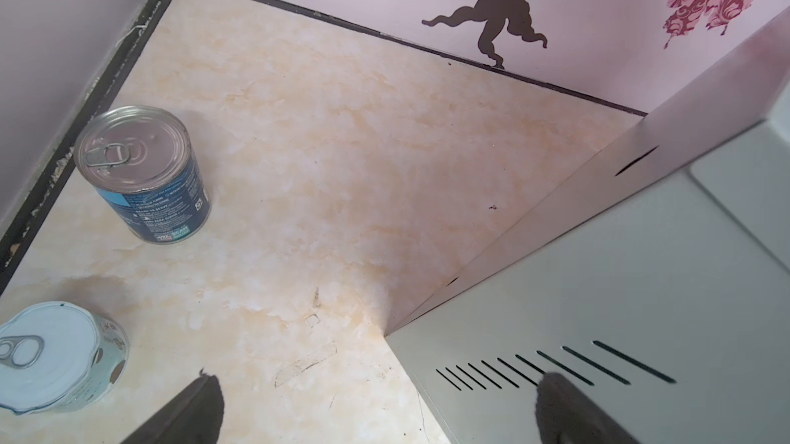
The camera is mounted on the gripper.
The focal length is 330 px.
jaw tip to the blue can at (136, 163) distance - 29.3 centimetres
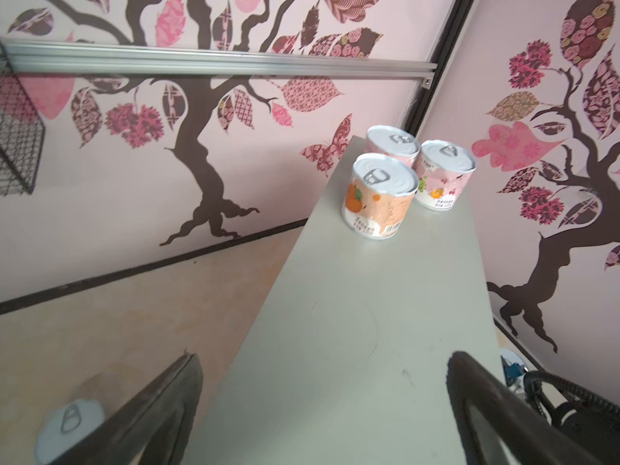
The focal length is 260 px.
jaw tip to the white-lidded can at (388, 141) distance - 31.2 centimetres
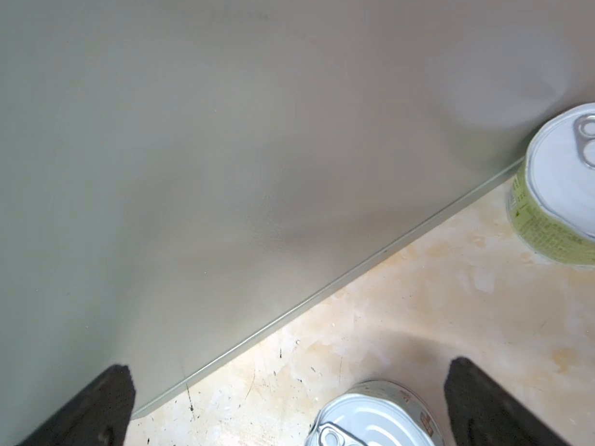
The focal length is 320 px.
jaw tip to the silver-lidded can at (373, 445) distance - 11.5 centimetres
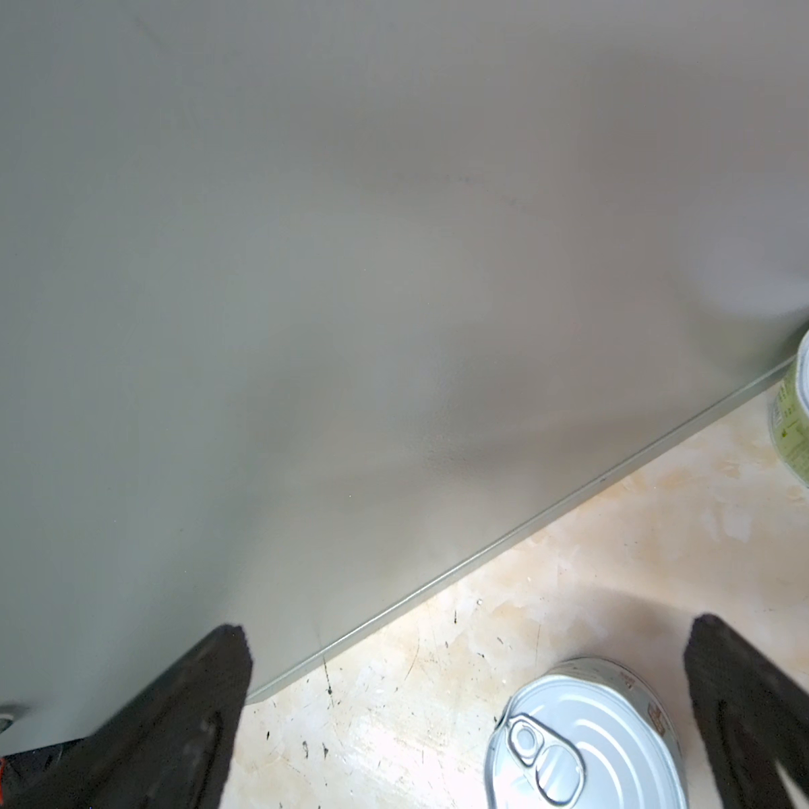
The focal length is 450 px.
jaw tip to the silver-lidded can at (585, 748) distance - 12.2 centimetres
